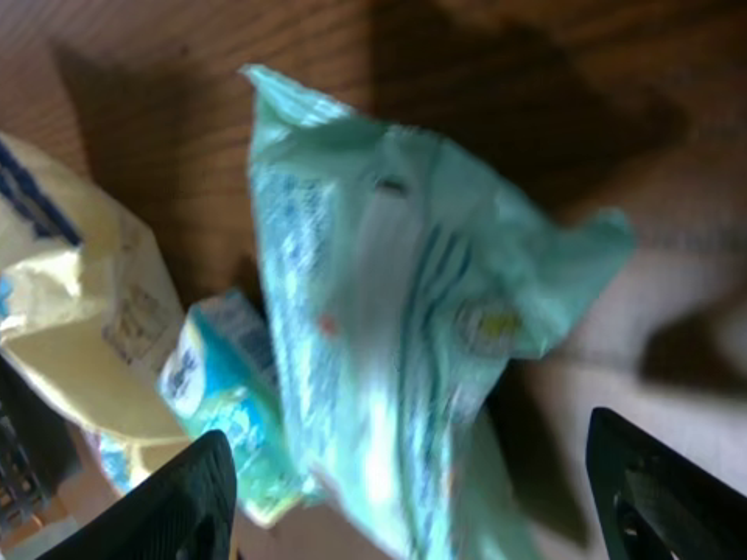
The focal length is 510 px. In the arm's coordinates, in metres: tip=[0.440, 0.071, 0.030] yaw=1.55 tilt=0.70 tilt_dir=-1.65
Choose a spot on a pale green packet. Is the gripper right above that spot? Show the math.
Pale green packet: pixel (428, 285)
Going straight down, the gripper lands at: (406, 452)
Gap right in the picture ≈ 0.003 m
Gap up in the picture ≈ 0.036 m
Picture right, in the arm's axes = (cos(yaw), sin(yaw)) = (cos(1.55), sin(1.55)) = (0.021, 1.000)
Picture up, in the arm's axes = (-sin(yaw), cos(yaw)) = (-1.000, 0.021)
Move = gap right × picture right + gap up × picture up = 0.003 × (0.021, 1.000) + 0.036 × (-1.000, 0.021) = (-0.036, 0.004) m
Target = tip + move = (0.440, 0.071) + (-0.036, 0.004) = (0.404, 0.075) m
Length of the move = √((-0.036)² + 0.004²) = 0.036 m
Lined up (within 0.02 m)? 0.036 ≥ 0.02, so no
